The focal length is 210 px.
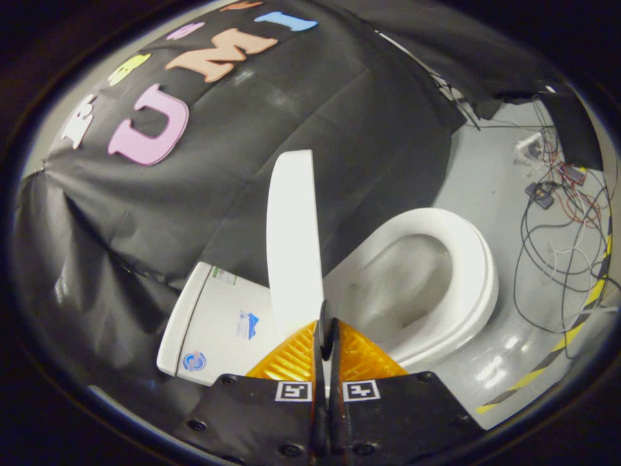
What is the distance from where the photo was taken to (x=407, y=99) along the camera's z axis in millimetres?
624

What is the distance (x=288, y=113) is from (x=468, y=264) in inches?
25.93

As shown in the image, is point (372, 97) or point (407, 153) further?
point (407, 153)

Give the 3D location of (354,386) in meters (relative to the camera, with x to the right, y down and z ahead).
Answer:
(0.015, 0.066, 0.058)

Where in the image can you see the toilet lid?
(294, 239)

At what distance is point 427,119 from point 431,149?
0.523ft

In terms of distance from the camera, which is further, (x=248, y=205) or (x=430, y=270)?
(x=248, y=205)

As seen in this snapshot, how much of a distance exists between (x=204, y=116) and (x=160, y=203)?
0.355 meters

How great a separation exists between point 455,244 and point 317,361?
29.2 cm

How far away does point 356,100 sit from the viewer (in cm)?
59.0

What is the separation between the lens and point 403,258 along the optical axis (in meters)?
0.408

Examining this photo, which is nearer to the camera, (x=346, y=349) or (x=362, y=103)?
(x=346, y=349)

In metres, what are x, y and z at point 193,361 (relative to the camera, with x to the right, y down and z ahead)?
(-0.204, 0.240, 0.249)

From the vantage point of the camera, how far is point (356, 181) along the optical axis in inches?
27.42

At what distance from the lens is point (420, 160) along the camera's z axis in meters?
0.728

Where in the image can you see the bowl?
[409, 285]

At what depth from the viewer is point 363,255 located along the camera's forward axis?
43.4cm

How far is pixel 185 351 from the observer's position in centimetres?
25.6

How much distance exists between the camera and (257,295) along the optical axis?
48.9cm
